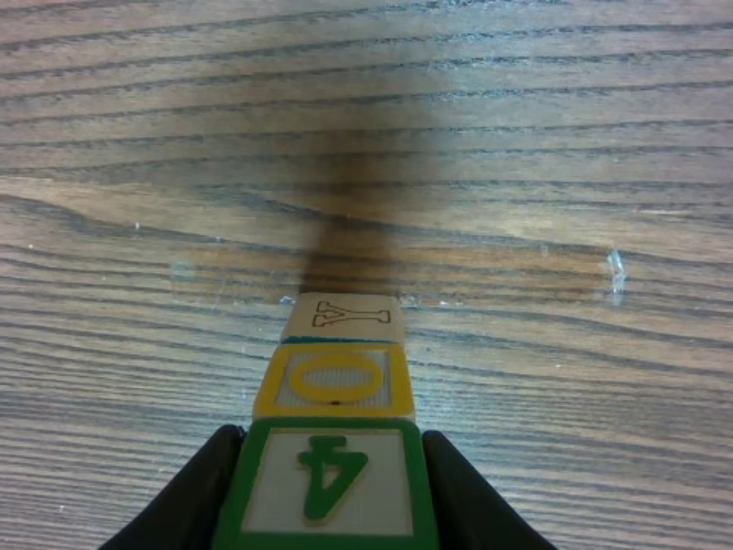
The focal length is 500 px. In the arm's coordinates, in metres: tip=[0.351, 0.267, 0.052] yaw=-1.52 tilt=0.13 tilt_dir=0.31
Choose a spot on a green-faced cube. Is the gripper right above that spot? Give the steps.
Green-faced cube: at (330, 491)
Spot straight below the gripper: (352, 331)
Error right in the image ≈ -0.001 m
Error up in the image ≈ 0.011 m (measured in the arm's xy plane; from this camera angle, the point appears below the landing spot)
Image right, in the arm's axes = (cos(yaw), sin(yaw)) = (cos(-1.52), sin(-1.52)) = (0.051, -0.999)
Image up, in the arm's axes = (-sin(yaw), cos(yaw)) = (0.999, 0.051)
Move = error right × image right + error up × image up = -0.001 × (0.051, -0.999) + 0.011 × (0.999, 0.051) = (0.011, 0.002) m
Goal = tip + move = (0.351, 0.267) + (0.011, 0.002) = (0.362, 0.269) m
Length of the move = √(0.011² + 0.002²) = 0.011 m
Lined up (within 0.02 m)? 0.011 < 0.02, so yes
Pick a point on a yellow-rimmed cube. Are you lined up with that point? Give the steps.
Yellow-rimmed cube: at (344, 381)
Spot straight below the gripper: (352, 331)
Error right in the image ≈ 0.000 m
Error up in the image ≈ 0.013 m (measured in the arm's xy plane; from this camera angle, the point appears below the landing spot)
Image right, in the arm's axes = (cos(yaw), sin(yaw)) = (cos(-1.52), sin(-1.52)) = (0.051, -0.999)
Image up, in the arm's axes = (-sin(yaw), cos(yaw)) = (0.999, 0.051)
Move = error right × image right + error up × image up = 0.000 × (0.051, -0.999) + 0.013 × (0.999, 0.051) = (0.013, 0.001) m
Goal = tip + move = (0.351, 0.267) + (0.013, 0.001) = (0.364, 0.268) m
Length of the move = √(0.013² + 0.001²) = 0.013 m
Lined up (within 0.02 m)? 0.013 < 0.02, so yes
